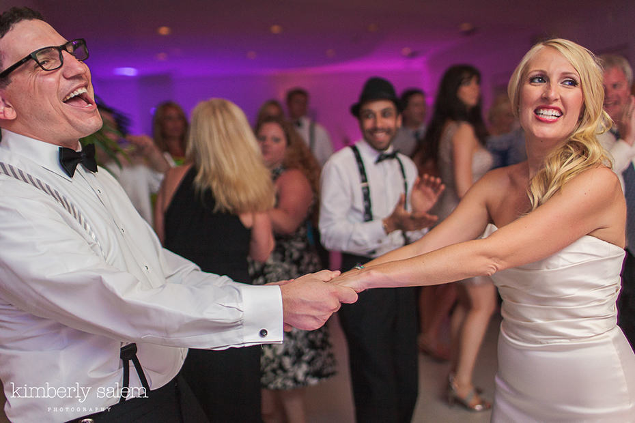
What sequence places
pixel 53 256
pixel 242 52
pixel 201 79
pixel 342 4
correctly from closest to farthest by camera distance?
pixel 53 256
pixel 342 4
pixel 242 52
pixel 201 79

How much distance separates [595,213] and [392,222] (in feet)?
3.49

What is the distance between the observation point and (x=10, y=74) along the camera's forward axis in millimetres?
1236

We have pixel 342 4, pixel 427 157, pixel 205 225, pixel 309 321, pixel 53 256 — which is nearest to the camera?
pixel 53 256

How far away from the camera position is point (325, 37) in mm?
7555

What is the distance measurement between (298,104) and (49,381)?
4.69 meters

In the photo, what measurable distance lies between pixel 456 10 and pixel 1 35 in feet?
19.2

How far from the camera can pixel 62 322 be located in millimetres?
1098

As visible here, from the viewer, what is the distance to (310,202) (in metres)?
2.89

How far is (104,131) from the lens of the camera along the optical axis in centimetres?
217

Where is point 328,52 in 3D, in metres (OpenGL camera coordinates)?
(0.19, 2.65, -8.80)

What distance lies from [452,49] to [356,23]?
8.60 feet

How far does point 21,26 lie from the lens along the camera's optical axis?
126 centimetres

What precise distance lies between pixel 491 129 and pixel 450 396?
247cm

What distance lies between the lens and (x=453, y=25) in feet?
23.1

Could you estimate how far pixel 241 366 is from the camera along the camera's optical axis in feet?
7.21

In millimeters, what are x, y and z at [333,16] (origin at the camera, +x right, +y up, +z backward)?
(190, 2320, -6246)

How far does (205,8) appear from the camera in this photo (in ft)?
18.8

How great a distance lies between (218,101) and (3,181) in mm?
1426

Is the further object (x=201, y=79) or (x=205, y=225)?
(x=201, y=79)

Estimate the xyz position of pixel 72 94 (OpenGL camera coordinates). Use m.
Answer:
(-0.62, 0.29, -1.32)

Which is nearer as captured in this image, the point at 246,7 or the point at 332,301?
the point at 332,301

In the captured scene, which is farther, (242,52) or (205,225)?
(242,52)
